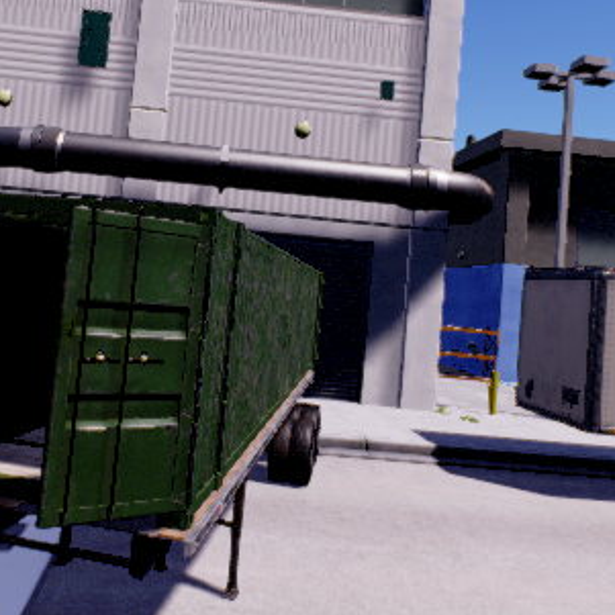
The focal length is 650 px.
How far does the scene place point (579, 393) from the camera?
40.7 feet

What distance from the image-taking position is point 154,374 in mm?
4198

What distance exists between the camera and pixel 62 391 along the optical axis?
12.5ft

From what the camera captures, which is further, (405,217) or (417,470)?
(405,217)

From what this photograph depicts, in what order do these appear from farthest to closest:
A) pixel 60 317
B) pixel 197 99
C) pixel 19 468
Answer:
pixel 197 99
pixel 19 468
pixel 60 317

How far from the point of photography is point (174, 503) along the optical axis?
4.37 m

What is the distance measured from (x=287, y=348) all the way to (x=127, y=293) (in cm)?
572

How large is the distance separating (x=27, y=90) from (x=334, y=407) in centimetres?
1176

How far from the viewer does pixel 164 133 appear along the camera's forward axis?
17.2 m

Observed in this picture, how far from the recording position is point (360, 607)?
7116 mm

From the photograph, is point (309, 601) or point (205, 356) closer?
point (205, 356)

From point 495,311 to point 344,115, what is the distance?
48.6ft

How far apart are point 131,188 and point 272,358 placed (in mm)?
10352

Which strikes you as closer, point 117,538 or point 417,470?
point 117,538

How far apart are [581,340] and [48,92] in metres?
14.1

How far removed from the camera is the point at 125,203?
14.5 ft

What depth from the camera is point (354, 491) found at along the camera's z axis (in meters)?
11.2

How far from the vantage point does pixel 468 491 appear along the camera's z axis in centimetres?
1206

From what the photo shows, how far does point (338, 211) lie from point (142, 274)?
14.4 meters

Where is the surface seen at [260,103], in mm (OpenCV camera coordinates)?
(-1337, -5702, 17628)

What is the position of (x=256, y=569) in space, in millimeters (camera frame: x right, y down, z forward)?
(-621, 2899, 7663)

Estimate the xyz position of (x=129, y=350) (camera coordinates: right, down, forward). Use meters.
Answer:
(-1.13, 0.26, 4.07)

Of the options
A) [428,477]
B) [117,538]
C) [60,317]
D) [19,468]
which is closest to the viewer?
[60,317]
